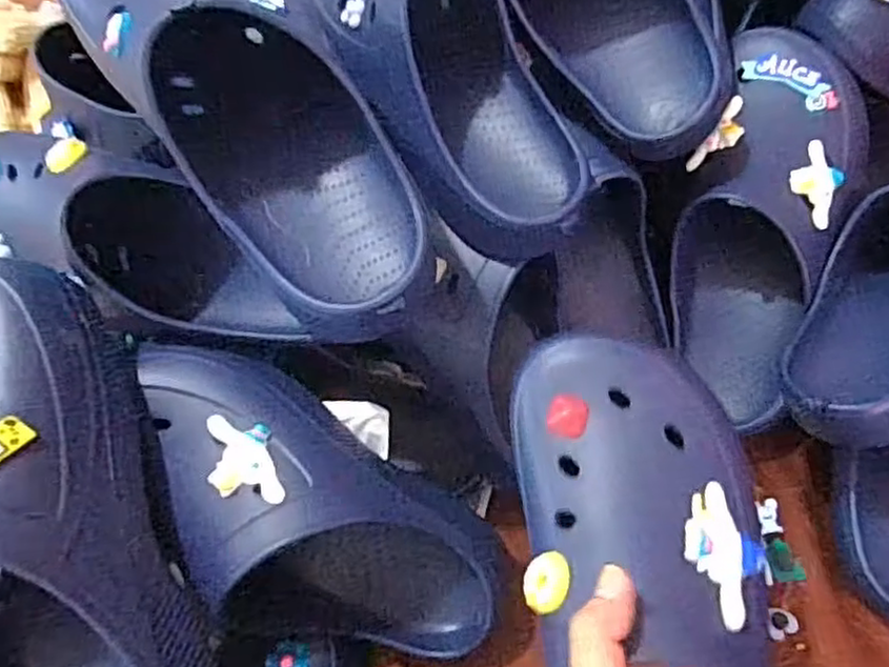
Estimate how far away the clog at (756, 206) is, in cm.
52.5
